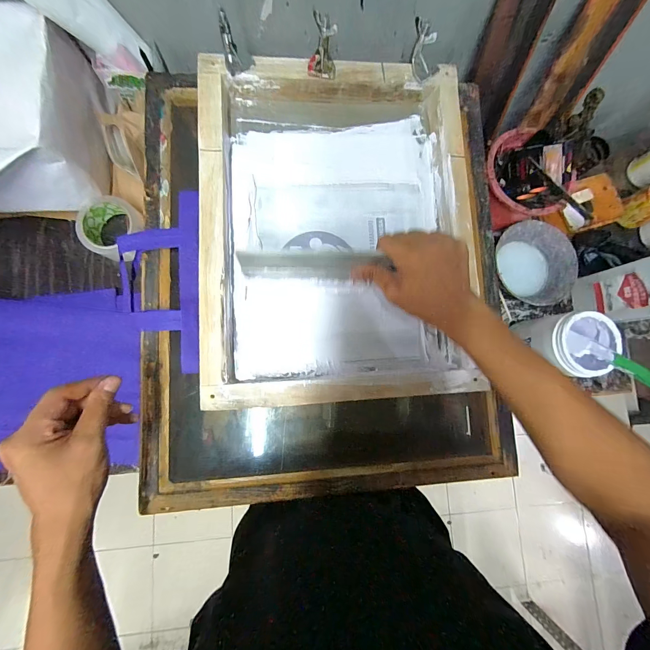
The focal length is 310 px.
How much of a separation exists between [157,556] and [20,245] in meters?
1.233

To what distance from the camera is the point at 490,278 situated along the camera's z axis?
45.3 centimetres

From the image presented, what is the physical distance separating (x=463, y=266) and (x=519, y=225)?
35.5 centimetres

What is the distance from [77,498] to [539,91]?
86.3cm

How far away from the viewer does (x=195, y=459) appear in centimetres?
50.9

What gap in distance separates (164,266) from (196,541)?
1.338 metres

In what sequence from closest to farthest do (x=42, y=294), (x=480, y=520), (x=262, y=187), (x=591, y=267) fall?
(x=262, y=187) < (x=42, y=294) < (x=591, y=267) < (x=480, y=520)

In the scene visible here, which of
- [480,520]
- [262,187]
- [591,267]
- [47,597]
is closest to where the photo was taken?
[47,597]

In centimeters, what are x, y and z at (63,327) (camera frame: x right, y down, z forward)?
(-48.2, 0.5, 56.4)

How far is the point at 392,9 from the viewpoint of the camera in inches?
18.84

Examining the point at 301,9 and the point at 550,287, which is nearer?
the point at 301,9

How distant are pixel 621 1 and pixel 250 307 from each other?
2.275 ft

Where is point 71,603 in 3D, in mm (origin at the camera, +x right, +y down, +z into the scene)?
(-215, 236, 259)

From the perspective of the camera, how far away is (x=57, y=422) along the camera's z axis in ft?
0.868

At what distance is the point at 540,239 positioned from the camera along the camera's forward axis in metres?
0.600

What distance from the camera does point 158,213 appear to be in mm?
417

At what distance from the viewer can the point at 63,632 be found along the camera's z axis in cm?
25.4

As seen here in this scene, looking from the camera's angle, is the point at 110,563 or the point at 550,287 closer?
the point at 550,287

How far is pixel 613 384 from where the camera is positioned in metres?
0.614

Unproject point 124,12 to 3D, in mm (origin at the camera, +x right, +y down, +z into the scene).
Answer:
(-301, -469, 459)

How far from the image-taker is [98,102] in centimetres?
53.8

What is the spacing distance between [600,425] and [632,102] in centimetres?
77.8

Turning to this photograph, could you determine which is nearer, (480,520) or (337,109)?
(337,109)
